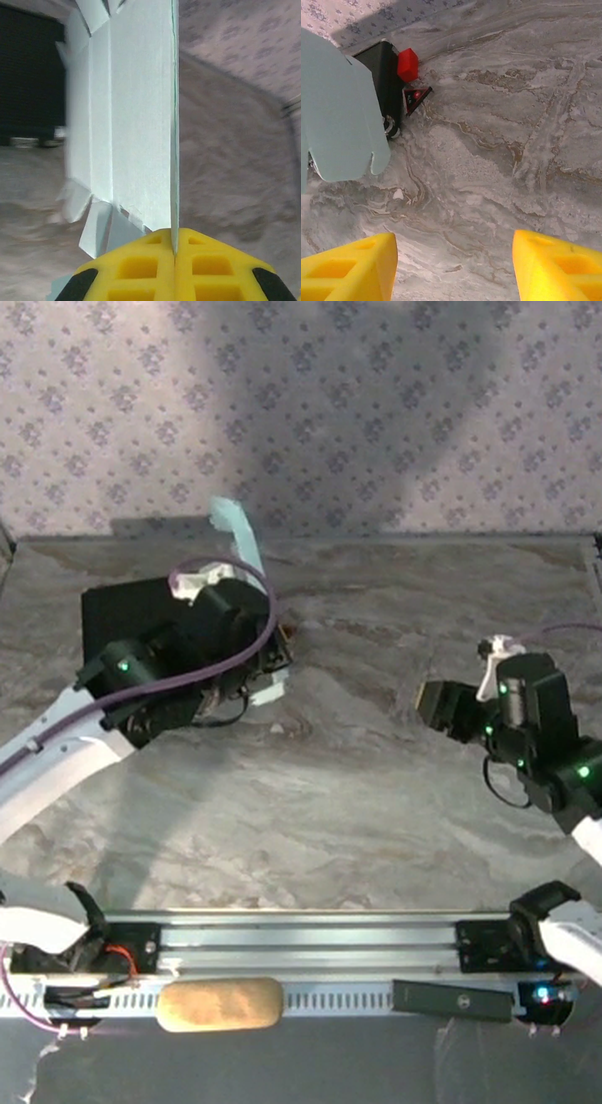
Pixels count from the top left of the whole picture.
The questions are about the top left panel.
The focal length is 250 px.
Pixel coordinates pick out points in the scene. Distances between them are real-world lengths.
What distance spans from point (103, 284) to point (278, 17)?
0.637 m

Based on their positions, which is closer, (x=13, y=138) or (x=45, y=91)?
(x=13, y=138)

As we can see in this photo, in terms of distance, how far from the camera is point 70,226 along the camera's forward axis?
0.372 meters

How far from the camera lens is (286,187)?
62.9cm

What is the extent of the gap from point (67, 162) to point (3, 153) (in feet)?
0.282

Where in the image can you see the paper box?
(131, 112)

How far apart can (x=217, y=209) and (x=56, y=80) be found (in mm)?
380

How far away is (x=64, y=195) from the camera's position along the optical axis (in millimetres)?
382

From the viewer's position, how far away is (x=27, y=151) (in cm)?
38.0

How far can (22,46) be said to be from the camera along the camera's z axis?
360 mm

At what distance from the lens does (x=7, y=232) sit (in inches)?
13.27

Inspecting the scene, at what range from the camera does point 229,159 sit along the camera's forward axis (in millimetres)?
566

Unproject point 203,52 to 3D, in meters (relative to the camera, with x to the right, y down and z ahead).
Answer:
(0.137, -0.254, 0.626)

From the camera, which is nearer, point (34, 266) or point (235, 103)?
point (34, 266)

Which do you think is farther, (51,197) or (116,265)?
(51,197)

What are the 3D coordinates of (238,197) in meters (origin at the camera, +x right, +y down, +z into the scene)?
(0.198, 0.107, 0.540)

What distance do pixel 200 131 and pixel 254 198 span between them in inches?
8.04

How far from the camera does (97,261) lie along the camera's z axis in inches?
2.70
